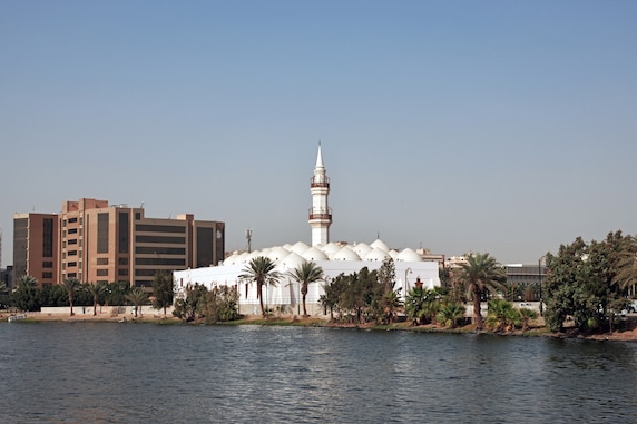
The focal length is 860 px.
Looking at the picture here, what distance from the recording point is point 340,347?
69.8 metres

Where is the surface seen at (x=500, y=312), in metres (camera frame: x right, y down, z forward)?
(16.46, 9.06, 77.94)

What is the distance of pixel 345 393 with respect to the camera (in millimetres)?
42000

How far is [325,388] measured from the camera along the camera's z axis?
43750mm

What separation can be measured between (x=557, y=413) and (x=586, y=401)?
3674mm

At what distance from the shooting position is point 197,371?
53.7 m

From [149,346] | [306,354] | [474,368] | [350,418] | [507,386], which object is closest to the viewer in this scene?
[350,418]

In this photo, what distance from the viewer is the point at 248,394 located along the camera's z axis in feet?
139

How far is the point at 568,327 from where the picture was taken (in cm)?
7344

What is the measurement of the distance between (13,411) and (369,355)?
29.6 meters

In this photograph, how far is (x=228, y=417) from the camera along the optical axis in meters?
35.3

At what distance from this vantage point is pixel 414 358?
192 feet

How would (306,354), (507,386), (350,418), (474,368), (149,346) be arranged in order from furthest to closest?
(149,346) > (306,354) > (474,368) > (507,386) > (350,418)

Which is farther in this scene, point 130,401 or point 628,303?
point 628,303

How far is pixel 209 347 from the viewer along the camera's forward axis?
73.2 metres

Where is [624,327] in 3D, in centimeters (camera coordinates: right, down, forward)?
(2472, 937, 6969)

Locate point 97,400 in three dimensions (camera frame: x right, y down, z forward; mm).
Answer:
(-10427, 8878, 40656)

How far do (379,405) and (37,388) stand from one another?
19.1m

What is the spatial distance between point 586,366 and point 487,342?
1966 cm

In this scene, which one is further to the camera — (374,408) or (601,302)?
(601,302)

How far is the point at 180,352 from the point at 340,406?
33.5 metres

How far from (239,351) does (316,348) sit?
616 cm
